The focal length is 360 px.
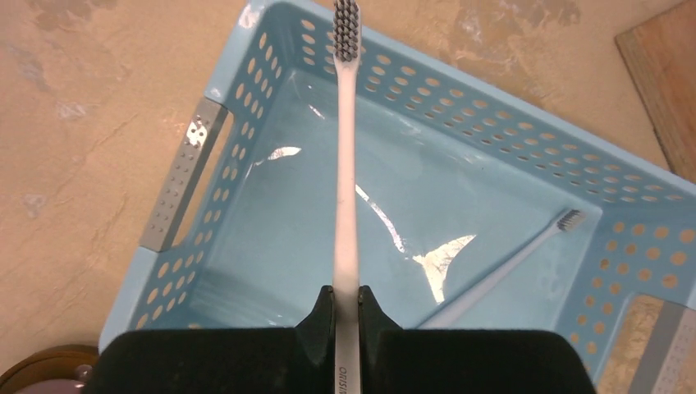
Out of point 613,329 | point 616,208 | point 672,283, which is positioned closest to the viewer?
point 672,283

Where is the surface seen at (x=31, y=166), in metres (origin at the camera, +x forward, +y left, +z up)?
(0.246, 0.225, 0.025)

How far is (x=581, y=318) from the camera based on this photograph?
0.861 ft

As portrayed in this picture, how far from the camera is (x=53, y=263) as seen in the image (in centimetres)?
24.8

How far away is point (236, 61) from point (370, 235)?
14.8 centimetres

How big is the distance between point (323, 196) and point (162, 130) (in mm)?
124

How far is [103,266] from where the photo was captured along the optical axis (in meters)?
0.251

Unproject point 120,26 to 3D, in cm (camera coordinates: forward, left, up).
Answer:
(24.9, 16.5, 12.4)

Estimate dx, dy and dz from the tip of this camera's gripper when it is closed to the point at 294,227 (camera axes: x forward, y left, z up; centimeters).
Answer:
(11.4, 4.1, 1.7)

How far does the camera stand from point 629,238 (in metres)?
0.248

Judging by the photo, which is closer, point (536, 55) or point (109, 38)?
point (109, 38)

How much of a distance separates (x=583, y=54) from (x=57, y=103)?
39.4cm

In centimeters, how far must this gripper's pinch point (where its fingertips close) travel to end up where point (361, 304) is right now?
3.2

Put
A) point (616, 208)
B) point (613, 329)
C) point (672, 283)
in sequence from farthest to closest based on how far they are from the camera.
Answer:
1. point (616, 208)
2. point (613, 329)
3. point (672, 283)

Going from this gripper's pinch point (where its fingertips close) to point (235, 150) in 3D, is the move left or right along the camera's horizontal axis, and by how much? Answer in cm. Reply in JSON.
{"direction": "left", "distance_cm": 7.1}

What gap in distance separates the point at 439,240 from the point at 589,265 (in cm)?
11.9

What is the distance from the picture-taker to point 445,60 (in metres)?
0.270

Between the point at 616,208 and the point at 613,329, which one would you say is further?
the point at 616,208

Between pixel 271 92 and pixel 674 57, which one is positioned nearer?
pixel 271 92

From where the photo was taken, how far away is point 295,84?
0.257 metres

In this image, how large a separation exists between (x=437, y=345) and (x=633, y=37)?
0.344m

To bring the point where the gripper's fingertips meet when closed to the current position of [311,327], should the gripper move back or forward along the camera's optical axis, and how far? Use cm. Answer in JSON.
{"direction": "back", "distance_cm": 5.5}

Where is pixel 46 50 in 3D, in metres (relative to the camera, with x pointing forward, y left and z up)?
(0.245, 0.214, 0.105)

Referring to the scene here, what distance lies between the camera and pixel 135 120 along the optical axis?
0.823 ft

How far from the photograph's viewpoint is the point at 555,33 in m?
0.277

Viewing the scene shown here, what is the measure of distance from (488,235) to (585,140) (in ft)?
0.338

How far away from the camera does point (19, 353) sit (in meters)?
0.248
